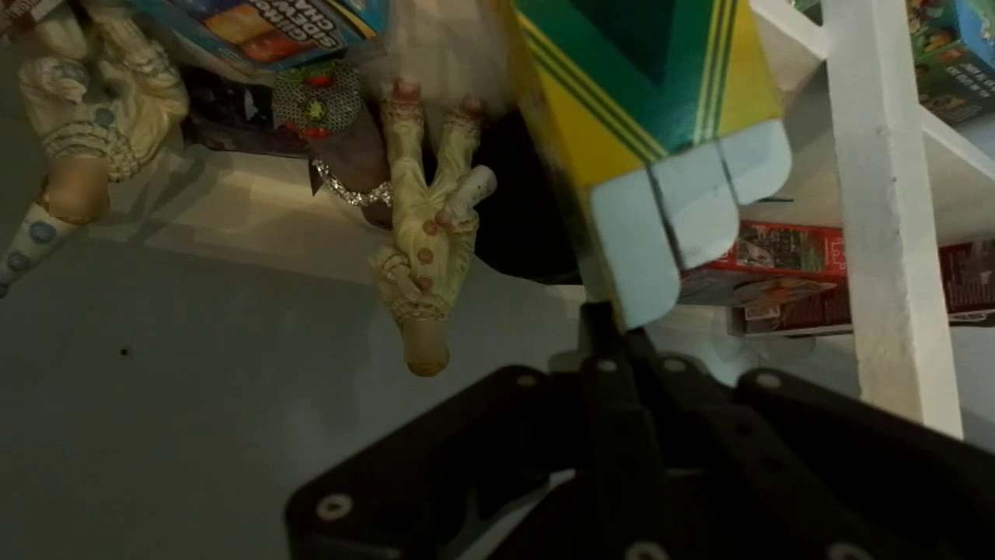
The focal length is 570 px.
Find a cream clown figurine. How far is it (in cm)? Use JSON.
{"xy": [431, 225], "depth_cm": 37.0}
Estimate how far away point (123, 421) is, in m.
0.44
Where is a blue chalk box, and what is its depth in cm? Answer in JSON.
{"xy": [272, 32], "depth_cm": 27.4}
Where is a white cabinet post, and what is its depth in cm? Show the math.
Location: (886, 194)
Endpoints: (843, 225), (934, 213)
Apparent size = sqrt((934 - 843)^2 + (225 - 213)^2) = 92 px
Physical size ≈ 4.8 cm
Distance from the camera = focal length * physical size / apparent size = 570 * 4.8 / 92 = 29.7 cm
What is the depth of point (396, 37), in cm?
32.2
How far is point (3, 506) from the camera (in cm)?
39.5
